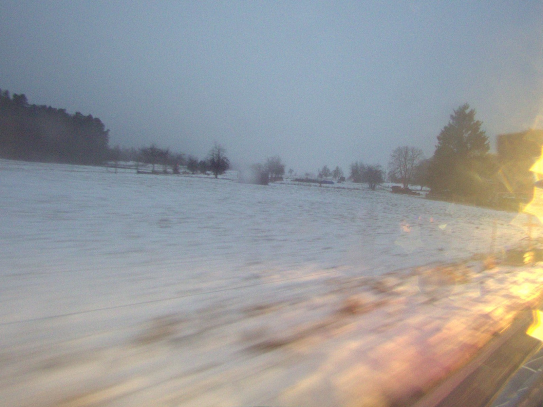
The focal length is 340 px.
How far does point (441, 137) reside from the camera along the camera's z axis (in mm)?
67855

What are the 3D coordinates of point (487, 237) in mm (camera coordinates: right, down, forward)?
(9933, 1528, 15822)

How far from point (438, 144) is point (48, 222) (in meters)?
69.7

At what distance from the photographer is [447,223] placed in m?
21.3

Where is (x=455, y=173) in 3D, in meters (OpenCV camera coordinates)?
(34.50, -5.48, 64.10)

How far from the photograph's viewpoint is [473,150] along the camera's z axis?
62.3m

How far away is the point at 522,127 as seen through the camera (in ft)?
30.8

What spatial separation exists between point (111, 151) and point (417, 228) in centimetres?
6593

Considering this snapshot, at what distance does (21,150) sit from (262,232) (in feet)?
143

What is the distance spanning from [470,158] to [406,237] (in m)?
60.1

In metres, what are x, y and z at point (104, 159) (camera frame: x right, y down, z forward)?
(-34.65, -8.77, 68.80)

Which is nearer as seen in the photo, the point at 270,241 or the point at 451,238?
the point at 270,241

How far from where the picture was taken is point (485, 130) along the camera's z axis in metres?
63.0

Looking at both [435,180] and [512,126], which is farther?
[435,180]

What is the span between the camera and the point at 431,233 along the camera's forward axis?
1537 cm

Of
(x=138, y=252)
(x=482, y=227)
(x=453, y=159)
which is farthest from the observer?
(x=453, y=159)

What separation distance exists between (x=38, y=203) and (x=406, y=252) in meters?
13.4

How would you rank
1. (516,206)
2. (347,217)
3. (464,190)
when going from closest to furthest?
(347,217) → (516,206) → (464,190)

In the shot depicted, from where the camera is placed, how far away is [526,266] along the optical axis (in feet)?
26.9

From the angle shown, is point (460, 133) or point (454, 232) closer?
point (454, 232)

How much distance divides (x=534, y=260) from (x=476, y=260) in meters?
1.22

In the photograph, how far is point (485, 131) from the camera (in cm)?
6300

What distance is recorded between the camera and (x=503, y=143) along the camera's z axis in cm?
969
